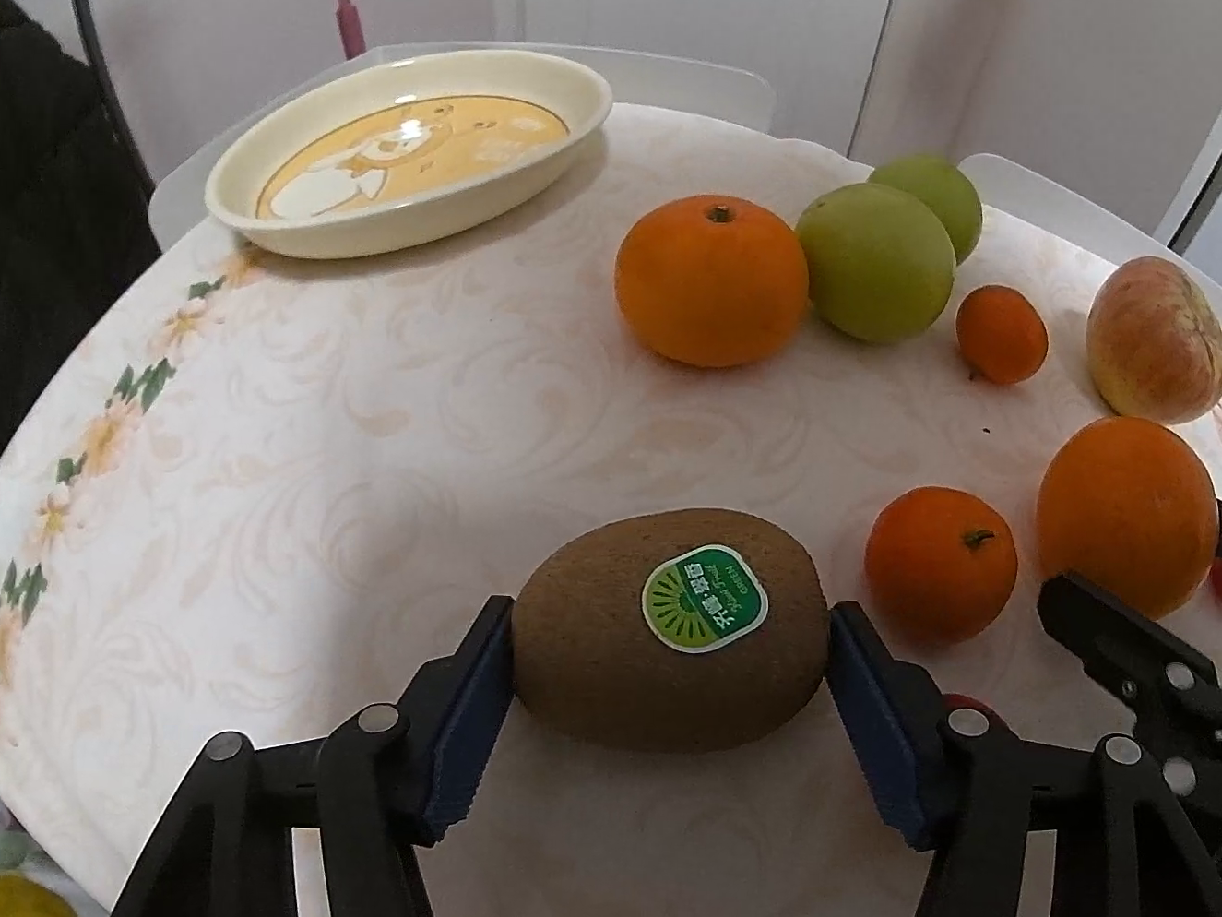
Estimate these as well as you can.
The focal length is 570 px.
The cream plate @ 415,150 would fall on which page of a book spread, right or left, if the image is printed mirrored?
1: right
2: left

1

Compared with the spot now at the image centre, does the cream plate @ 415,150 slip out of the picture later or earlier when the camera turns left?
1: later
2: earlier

1

